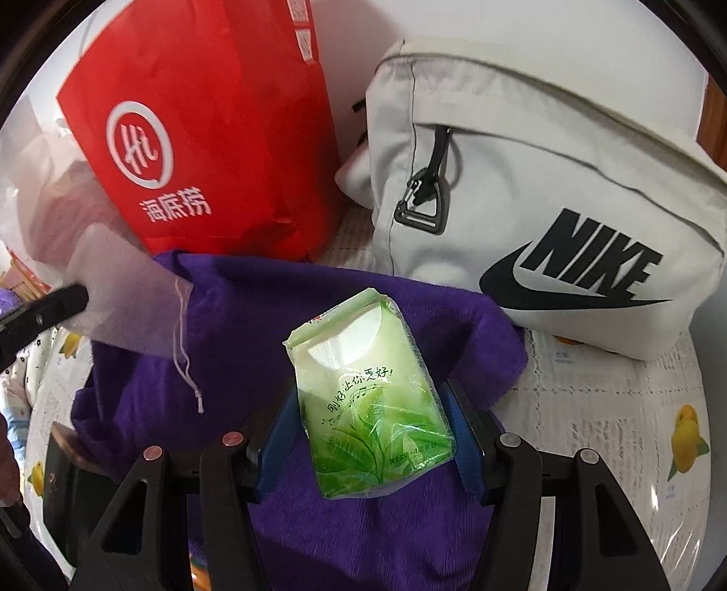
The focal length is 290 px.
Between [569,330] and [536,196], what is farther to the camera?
[569,330]

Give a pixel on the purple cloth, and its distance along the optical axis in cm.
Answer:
(255, 329), 21.5 cm

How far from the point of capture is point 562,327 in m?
0.16

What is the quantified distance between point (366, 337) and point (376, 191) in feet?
0.38

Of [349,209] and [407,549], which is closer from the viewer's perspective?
[407,549]

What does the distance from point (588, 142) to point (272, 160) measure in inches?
7.40

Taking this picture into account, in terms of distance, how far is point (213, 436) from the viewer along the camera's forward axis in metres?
0.16

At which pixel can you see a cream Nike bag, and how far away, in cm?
[542, 190], 12.1 cm

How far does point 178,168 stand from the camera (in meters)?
0.16

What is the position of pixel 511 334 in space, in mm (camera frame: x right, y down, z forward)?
(89, 23, 154)

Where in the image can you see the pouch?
[125, 297]

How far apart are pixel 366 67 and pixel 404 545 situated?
361 mm

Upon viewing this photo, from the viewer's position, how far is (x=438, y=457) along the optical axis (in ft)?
0.28

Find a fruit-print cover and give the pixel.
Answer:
(643,440)

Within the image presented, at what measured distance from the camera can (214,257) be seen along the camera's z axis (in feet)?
0.74

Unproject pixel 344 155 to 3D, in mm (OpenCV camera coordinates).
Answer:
(-20, -138, 256)

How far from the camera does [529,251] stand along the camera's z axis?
138mm

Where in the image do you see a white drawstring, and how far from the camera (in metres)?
[198, 394], 0.185 metres

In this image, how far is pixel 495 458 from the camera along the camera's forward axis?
66 millimetres

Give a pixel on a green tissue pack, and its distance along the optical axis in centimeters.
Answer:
[370, 403], 10.0 centimeters

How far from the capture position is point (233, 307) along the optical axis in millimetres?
229

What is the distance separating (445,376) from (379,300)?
80mm

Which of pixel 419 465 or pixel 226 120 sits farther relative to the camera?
pixel 226 120
